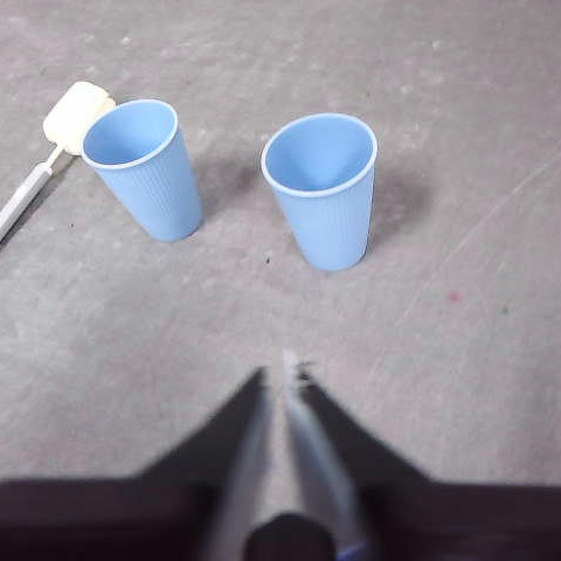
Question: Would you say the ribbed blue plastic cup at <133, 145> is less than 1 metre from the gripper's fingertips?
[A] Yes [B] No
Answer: A

